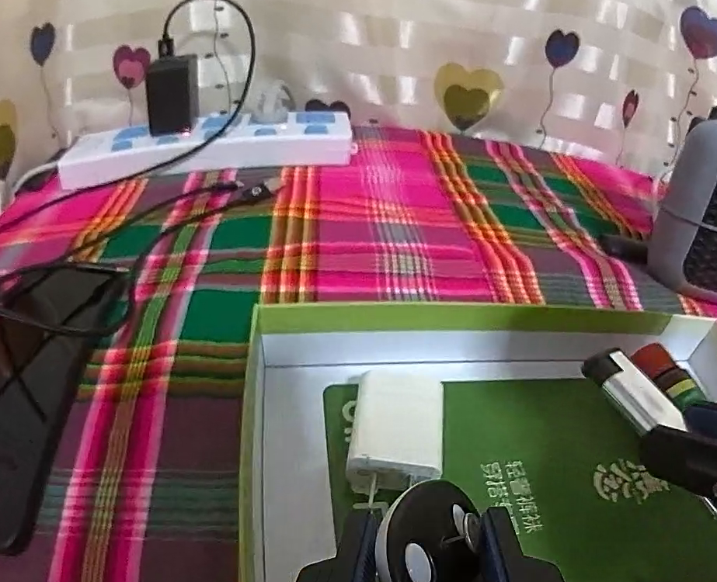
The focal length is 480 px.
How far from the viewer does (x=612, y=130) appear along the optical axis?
18.70 inches

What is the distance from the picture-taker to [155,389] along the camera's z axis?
19.2cm

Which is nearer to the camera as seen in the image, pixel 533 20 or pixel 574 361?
pixel 574 361

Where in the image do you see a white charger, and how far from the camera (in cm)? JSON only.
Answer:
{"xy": [398, 435], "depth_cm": 15.7}

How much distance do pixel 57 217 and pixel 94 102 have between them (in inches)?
7.37

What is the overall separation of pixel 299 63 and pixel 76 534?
0.421 m

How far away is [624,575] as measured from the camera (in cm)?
13.2

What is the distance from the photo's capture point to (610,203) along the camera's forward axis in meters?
0.403

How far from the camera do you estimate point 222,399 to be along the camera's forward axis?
0.624 ft

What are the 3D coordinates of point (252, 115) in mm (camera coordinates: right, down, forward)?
(-94, -157, 396)

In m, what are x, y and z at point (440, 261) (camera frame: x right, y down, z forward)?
(0.047, -0.018, 0.277)

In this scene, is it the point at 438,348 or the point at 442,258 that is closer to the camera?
the point at 438,348

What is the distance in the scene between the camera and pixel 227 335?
0.718 feet

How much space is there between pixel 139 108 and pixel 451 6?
0.317 metres

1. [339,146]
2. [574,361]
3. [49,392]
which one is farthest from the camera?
[339,146]

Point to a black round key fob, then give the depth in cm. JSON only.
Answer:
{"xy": [434, 567], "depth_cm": 9.1}

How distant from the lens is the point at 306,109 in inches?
18.12

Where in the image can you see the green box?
[258, 462]

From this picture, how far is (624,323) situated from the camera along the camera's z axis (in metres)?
0.207
